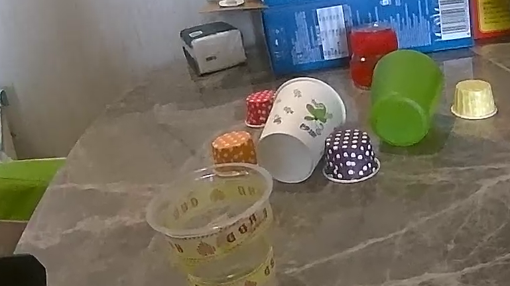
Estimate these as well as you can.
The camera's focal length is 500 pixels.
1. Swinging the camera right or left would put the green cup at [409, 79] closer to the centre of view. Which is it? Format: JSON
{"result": "right"}
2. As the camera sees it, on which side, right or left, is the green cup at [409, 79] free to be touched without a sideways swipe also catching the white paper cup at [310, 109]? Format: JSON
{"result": "right"}
